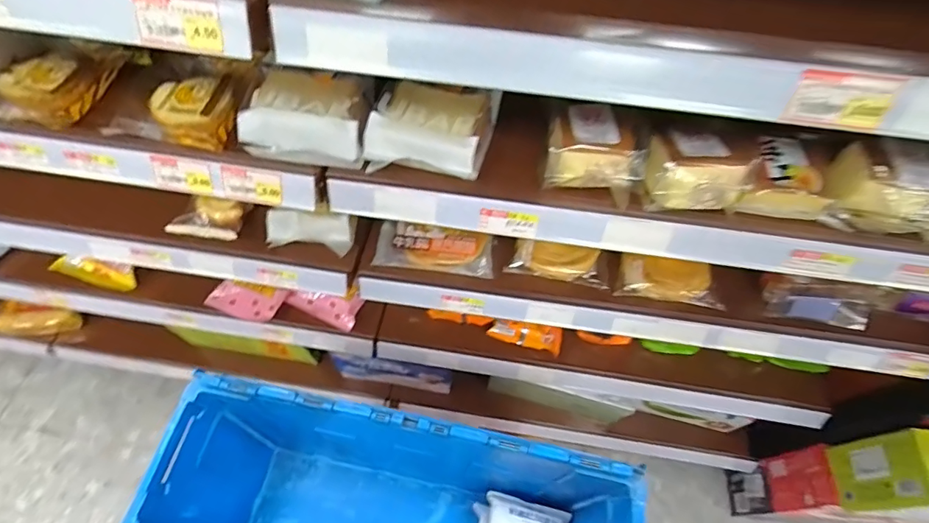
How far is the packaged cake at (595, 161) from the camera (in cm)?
51.2
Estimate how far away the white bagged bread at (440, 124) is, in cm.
54.1
